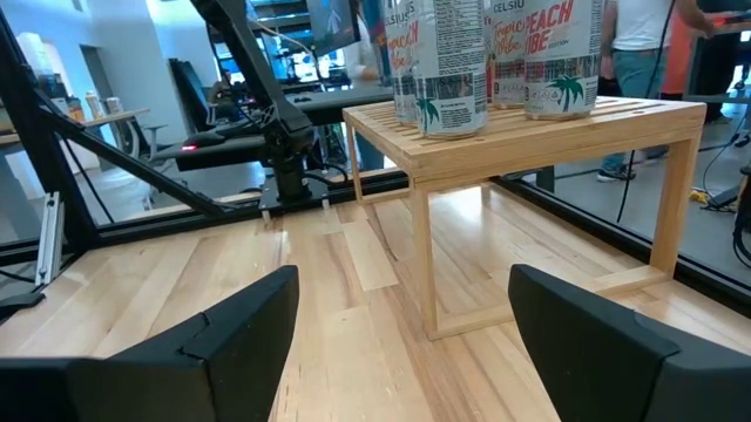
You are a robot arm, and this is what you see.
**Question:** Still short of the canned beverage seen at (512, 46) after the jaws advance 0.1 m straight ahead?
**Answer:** yes

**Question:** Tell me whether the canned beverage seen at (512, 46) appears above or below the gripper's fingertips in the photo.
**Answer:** above

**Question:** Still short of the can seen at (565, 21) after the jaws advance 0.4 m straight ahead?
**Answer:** no

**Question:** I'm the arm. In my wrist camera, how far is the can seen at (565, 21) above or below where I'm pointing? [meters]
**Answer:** up by 0.09 m

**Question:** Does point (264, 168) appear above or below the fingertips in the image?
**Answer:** above

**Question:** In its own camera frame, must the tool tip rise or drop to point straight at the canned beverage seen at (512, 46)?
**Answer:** up

